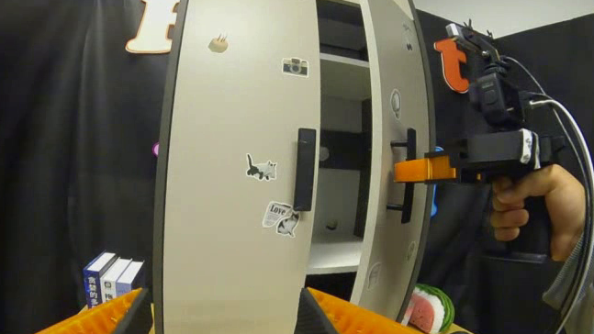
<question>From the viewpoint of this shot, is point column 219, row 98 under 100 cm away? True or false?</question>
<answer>true</answer>
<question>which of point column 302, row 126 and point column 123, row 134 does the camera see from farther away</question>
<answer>Point column 123, row 134 is the more distant one.</answer>
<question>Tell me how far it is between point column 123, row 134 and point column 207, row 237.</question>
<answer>About 58.6 cm, straight-line.</answer>
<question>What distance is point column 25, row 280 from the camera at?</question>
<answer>46.0 cm, roughly.</answer>
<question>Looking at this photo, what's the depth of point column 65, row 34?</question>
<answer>That's 58.9 cm.</answer>
